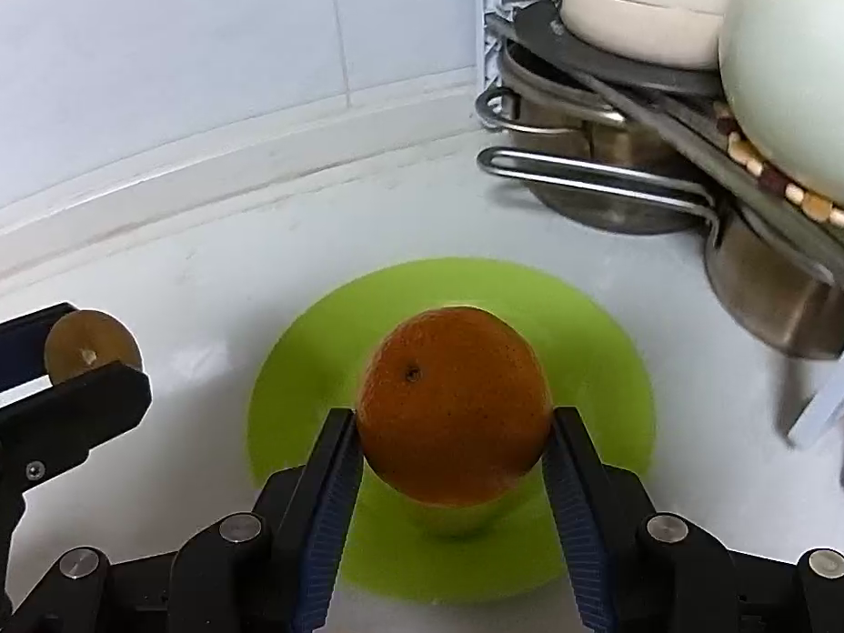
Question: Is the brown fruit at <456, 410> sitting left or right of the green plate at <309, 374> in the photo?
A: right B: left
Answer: A

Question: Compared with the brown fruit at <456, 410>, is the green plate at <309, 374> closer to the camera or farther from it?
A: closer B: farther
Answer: B

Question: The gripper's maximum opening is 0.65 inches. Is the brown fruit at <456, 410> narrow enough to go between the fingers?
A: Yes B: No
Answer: B

